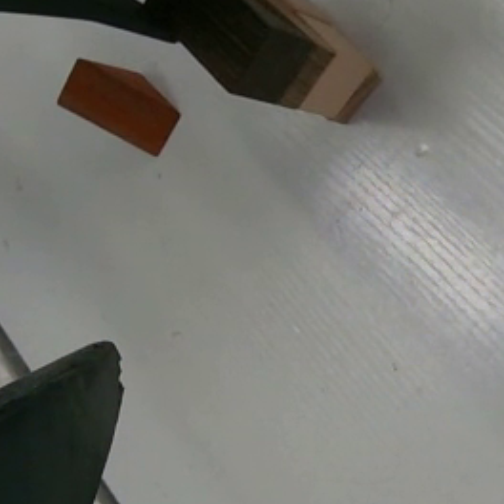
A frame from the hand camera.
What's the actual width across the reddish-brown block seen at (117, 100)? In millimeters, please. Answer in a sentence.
A grasp on the reddish-brown block seen at (117, 100) requires a jaw opening of about 34mm.
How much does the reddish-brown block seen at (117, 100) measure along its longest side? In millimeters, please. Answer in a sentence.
The longest visible dimension of the reddish-brown block seen at (117, 100) is 59mm.
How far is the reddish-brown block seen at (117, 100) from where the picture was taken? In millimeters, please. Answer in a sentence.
The reddish-brown block seen at (117, 100) lies at roughly 397mm from the camera.
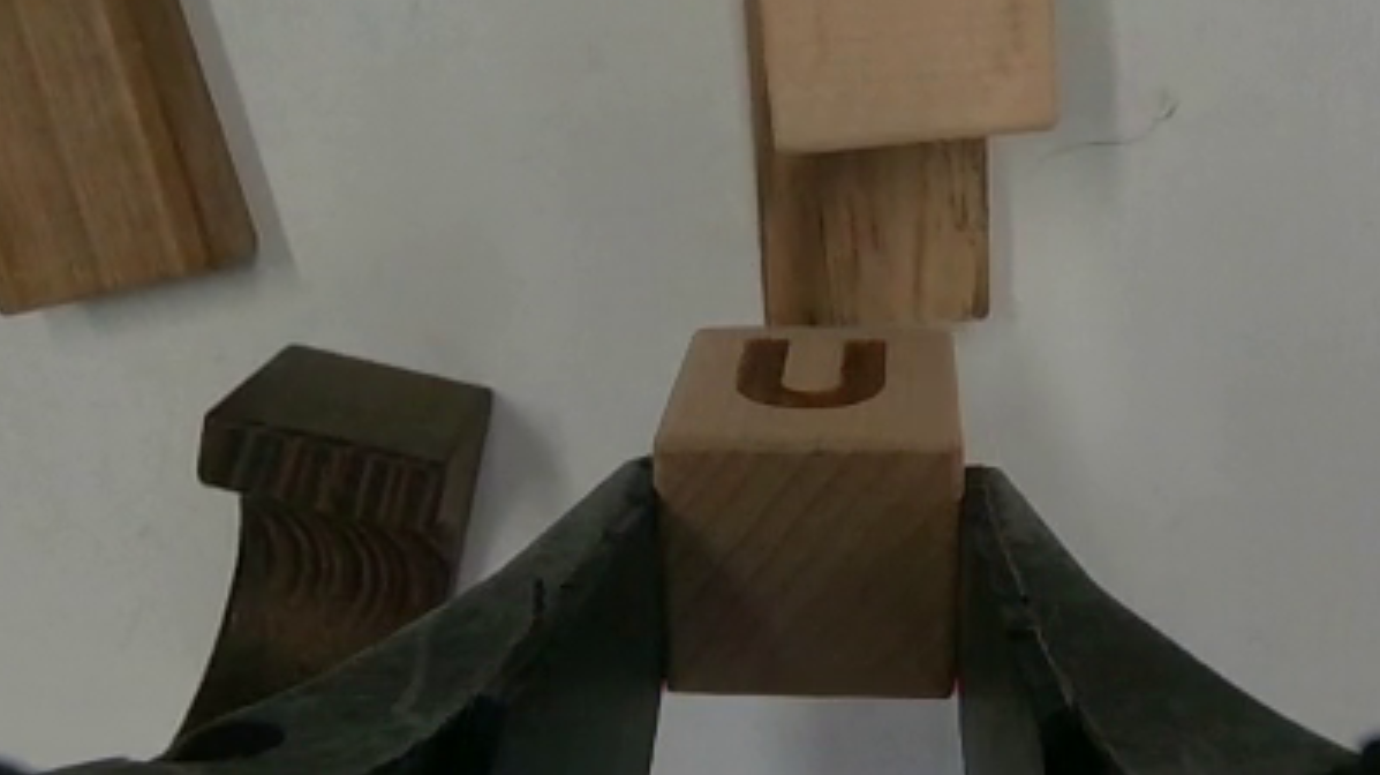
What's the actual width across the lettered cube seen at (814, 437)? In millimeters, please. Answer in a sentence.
A grasp on the lettered cube seen at (814, 437) requires a jaw opening of about 28mm.
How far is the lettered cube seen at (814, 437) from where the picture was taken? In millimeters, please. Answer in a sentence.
The lettered cube seen at (814, 437) lies at roughly 128mm from the camera.
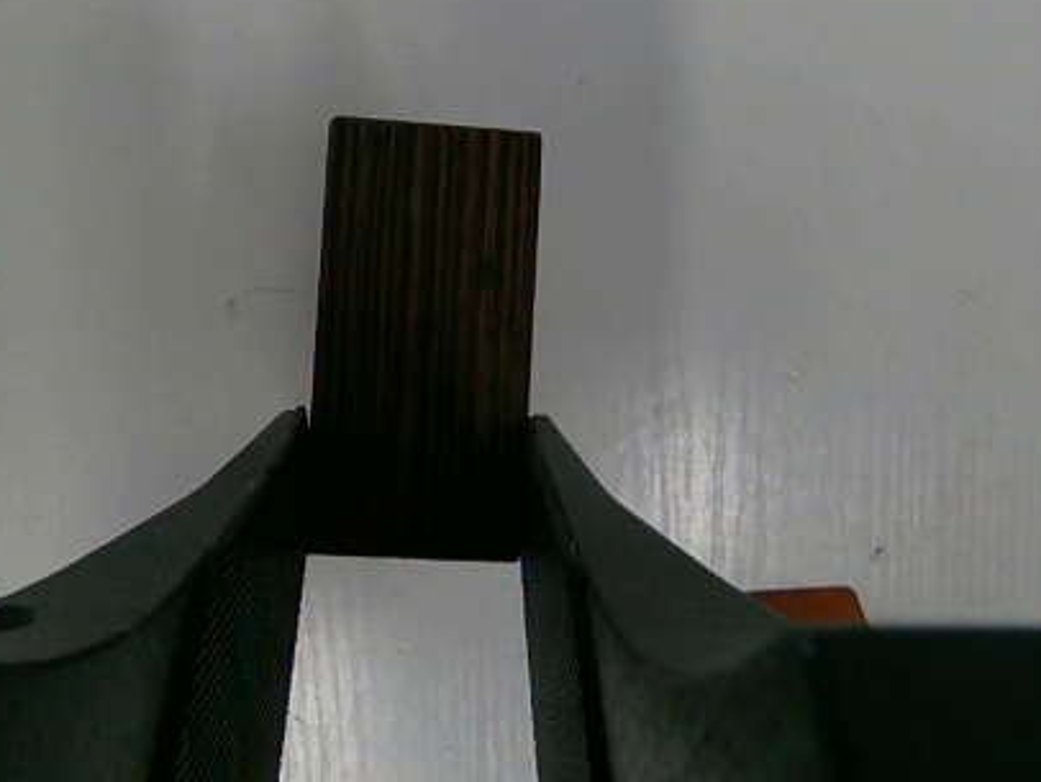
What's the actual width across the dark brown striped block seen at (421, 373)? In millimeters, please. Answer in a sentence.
A grasp on the dark brown striped block seen at (421, 373) requires a jaw opening of about 29mm.
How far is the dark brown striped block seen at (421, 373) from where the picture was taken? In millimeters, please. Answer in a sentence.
The dark brown striped block seen at (421, 373) lies at roughly 137mm from the camera.
